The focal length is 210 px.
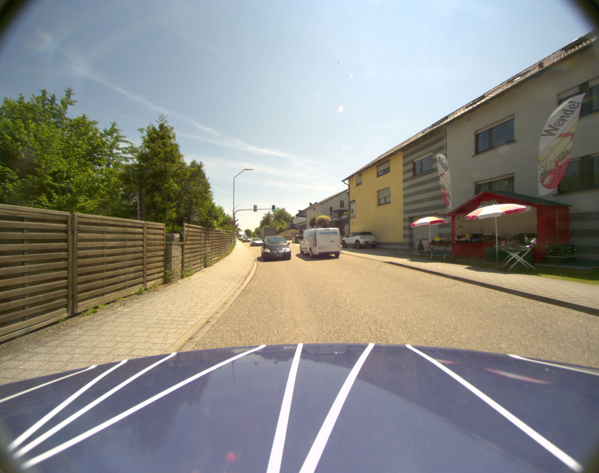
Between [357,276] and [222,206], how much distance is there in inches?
615

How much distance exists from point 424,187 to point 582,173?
7.00 m

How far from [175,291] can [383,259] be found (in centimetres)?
1061

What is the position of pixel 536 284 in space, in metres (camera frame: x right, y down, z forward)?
(6.33, 1.23, 5.65)

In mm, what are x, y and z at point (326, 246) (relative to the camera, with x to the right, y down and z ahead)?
(1548, 431, 12458)

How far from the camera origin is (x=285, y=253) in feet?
44.2

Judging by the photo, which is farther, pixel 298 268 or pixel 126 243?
pixel 298 268

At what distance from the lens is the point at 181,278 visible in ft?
23.0

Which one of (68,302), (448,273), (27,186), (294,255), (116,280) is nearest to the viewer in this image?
(68,302)

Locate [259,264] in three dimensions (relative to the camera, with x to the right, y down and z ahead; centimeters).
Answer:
(-253, 156, 1305)

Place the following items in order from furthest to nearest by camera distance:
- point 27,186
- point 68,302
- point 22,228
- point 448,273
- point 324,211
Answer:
point 324,211 → point 27,186 → point 448,273 → point 68,302 → point 22,228

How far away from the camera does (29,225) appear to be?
3.10m

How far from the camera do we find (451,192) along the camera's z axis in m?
12.6

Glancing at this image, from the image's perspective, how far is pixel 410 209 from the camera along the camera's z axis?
15681mm

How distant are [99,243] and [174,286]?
2.58 m

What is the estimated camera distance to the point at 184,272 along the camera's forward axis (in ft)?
23.8

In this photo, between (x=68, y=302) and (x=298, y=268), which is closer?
(x=68, y=302)

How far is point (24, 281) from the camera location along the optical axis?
10.1 feet

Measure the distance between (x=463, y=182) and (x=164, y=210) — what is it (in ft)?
48.5

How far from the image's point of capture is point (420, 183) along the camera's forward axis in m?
14.8

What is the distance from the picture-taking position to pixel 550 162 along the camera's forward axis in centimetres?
737

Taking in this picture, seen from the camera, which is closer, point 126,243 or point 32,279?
point 32,279

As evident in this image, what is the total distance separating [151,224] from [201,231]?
2.39 m
